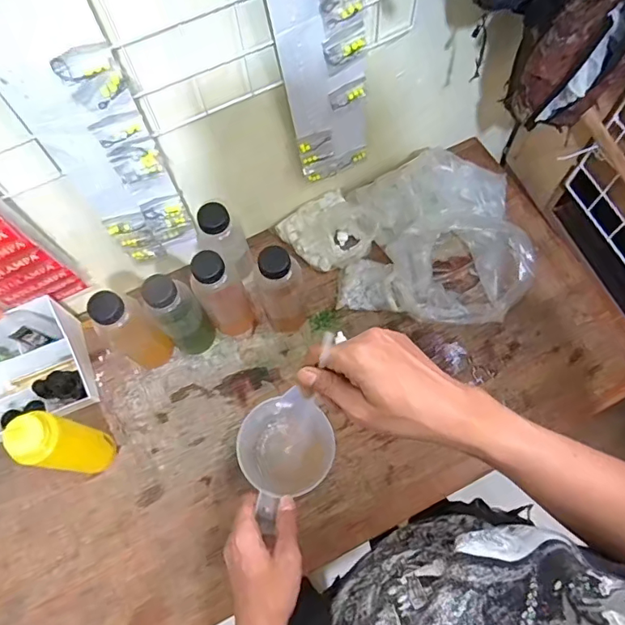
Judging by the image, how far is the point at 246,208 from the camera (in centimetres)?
77.4

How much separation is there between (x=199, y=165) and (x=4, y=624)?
2.119 feet

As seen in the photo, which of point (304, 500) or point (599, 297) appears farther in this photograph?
point (599, 297)

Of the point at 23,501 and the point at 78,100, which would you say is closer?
the point at 78,100

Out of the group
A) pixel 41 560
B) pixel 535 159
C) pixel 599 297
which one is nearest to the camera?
pixel 41 560

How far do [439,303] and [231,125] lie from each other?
38.9 centimetres

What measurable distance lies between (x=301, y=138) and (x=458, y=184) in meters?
0.26

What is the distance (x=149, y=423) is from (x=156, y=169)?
0.37 m

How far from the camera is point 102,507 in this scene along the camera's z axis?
0.68m

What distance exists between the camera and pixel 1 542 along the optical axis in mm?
673

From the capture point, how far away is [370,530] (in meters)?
0.67

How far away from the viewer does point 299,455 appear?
0.61 m

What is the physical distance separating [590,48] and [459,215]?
252mm

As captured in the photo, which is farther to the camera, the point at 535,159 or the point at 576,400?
the point at 535,159

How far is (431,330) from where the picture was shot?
0.77 meters

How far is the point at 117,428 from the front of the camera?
0.72 meters

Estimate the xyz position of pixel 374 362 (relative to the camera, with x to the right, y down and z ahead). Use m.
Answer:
(0.047, 0.038, 0.376)

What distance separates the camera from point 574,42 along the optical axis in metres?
0.52

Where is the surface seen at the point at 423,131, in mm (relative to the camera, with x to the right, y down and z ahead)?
(183, -297, 814)

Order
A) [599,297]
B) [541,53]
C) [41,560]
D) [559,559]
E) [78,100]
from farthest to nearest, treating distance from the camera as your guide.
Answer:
[599,297], [41,560], [541,53], [78,100], [559,559]

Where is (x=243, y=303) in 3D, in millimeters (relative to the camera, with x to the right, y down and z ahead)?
(-99, -13, 708)

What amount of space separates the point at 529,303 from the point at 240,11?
0.56 meters

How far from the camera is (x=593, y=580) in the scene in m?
0.28
